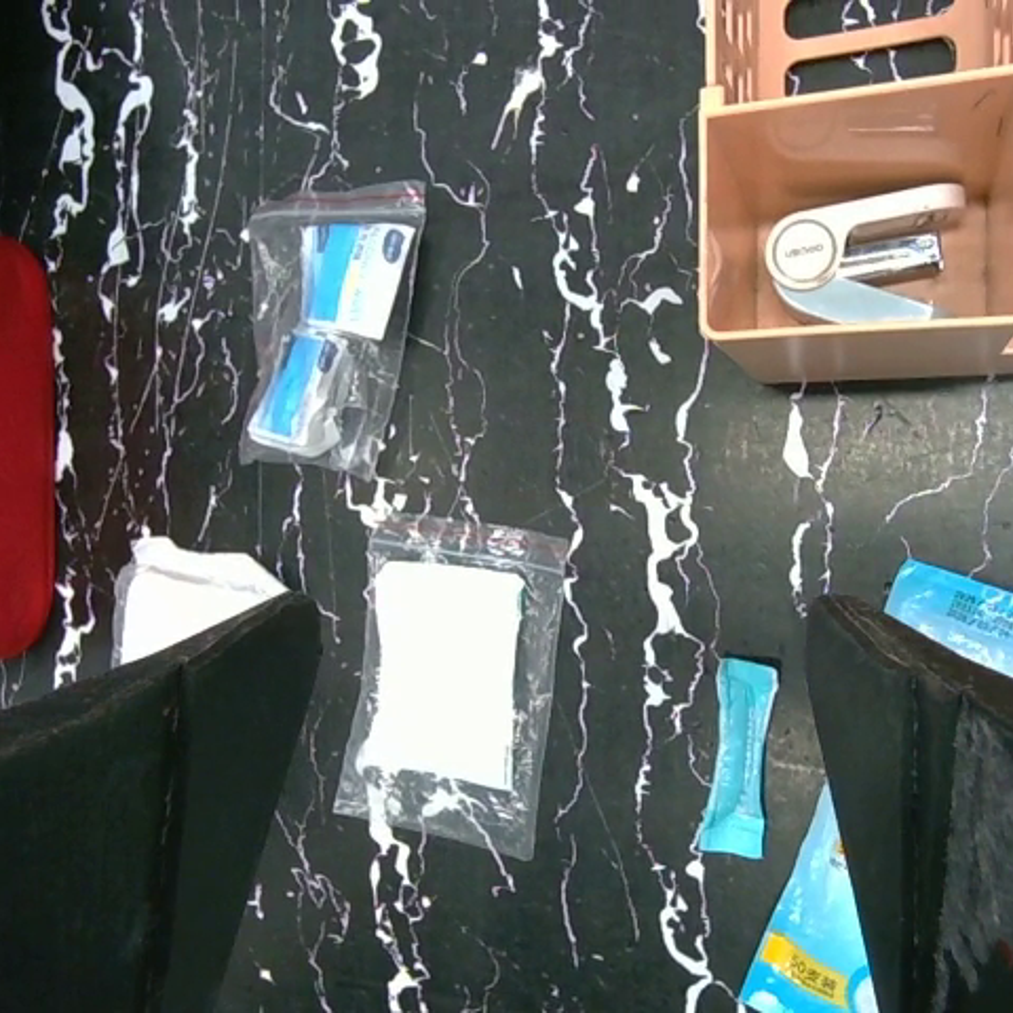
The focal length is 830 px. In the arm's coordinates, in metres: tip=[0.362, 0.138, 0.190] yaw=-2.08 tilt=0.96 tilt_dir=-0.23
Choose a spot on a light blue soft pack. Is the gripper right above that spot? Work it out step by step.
Light blue soft pack: pixel (746, 684)
Spot straight below the gripper: (742, 570)
Gap right in the picture ≈ 0.001 m
Gap up in the picture ≈ -0.042 m
Picture right, in the arm's axes = (cos(yaw), sin(yaw)) = (cos(-2.08), sin(-2.08)) = (-0.487, -0.873)
Picture up, in the arm's axes = (-sin(yaw), cos(yaw)) = (0.873, -0.487)
Move = gap right × picture right + gap up × picture up = 0.001 × (-0.487, -0.873) + (-0.042) × (0.873, -0.487) = (-0.037, 0.020) m
Target = tip + move = (0.362, 0.138) + (-0.037, 0.020) = (0.325, 0.158) m
Length of the move = √((-0.037)² + 0.020²) = 0.042 m
Lined up (within 0.02 m)? 0.042 ≥ 0.02, so no
